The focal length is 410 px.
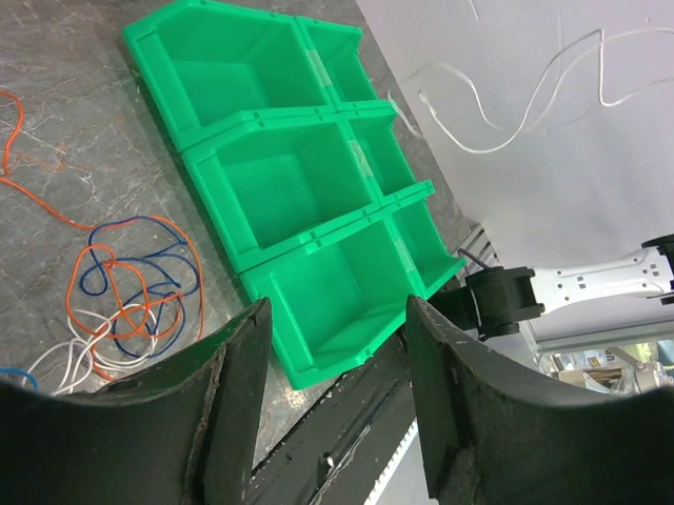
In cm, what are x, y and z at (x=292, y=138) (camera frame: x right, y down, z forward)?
(-5.5, -12.4, 44.2)

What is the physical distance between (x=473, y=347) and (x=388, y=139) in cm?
54.8

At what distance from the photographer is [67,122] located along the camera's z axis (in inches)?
13.11

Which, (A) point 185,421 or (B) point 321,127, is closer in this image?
(A) point 185,421

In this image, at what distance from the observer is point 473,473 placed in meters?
0.073

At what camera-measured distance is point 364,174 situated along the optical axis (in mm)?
469

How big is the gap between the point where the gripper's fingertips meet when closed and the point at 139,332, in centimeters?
23.8

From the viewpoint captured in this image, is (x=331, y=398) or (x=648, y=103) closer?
(x=331, y=398)

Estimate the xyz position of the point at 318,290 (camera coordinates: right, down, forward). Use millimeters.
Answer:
(-28, 42, 469)

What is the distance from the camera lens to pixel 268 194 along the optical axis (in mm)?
461

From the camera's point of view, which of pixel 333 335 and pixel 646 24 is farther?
pixel 646 24

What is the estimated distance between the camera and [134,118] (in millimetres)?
375

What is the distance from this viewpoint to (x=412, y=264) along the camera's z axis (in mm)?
482

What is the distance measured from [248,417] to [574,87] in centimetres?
76.3

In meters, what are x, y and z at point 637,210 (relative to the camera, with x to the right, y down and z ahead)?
(0.502, -0.073, 0.697)

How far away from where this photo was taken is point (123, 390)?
0.069 metres

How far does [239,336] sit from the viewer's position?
0.105 metres

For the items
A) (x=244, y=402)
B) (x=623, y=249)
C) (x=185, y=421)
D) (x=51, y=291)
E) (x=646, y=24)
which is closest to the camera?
(x=185, y=421)

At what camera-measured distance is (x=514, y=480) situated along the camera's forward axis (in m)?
0.061

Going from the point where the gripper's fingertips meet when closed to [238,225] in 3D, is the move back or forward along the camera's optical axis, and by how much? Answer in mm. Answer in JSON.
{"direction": "forward", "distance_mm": 222}

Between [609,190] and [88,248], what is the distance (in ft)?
2.527

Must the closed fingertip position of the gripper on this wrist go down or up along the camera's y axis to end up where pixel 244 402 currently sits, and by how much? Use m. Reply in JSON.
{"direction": "down", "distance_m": 0.019}

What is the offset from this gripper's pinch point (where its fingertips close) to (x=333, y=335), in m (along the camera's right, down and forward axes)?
(-0.009, 0.072, 0.316)

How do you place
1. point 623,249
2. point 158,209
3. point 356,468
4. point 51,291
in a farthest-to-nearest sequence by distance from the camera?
point 623,249 > point 356,468 > point 158,209 > point 51,291

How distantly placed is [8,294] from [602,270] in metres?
0.608

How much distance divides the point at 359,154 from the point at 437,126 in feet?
1.318

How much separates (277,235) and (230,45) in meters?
0.212
